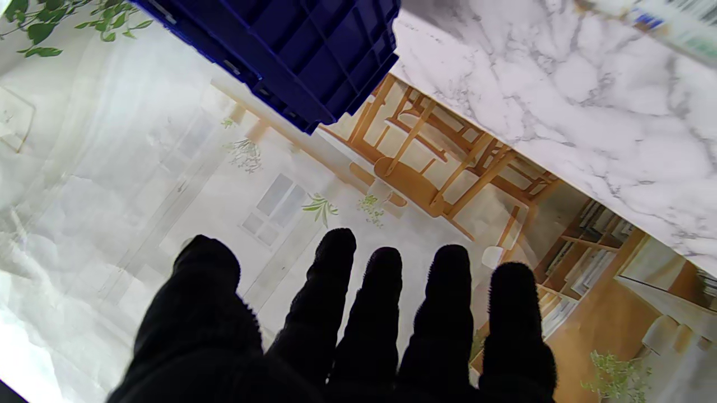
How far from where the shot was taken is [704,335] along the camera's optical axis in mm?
625

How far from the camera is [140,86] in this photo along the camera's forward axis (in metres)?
0.654

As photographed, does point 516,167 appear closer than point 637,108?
No

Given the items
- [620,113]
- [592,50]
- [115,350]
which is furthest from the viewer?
[115,350]

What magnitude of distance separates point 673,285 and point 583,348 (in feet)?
0.737

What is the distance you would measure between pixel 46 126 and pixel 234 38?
842mm

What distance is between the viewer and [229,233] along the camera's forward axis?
668 millimetres

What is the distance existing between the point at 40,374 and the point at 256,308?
1.738 ft

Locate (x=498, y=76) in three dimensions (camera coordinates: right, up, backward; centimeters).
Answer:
(13.5, 12.6, -28.0)

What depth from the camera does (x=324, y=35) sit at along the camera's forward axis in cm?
18.6

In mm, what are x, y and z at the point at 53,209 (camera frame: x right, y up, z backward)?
(-687, 11, -694)

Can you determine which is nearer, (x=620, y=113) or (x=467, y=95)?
(x=620, y=113)

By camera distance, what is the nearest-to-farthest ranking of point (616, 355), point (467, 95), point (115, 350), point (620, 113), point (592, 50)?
point (592, 50), point (620, 113), point (467, 95), point (616, 355), point (115, 350)

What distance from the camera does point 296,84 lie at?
0.201m

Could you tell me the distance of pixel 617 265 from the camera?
2.020ft

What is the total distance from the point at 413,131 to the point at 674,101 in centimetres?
46.9

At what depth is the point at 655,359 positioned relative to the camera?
616 mm

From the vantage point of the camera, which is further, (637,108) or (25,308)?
(25,308)

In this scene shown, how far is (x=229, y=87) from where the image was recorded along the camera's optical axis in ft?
2.139

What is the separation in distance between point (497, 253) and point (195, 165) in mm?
685

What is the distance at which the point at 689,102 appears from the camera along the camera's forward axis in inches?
6.81

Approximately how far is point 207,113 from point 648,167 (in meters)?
0.730

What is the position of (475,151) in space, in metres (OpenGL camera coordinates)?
(0.254, 0.129, -0.626)
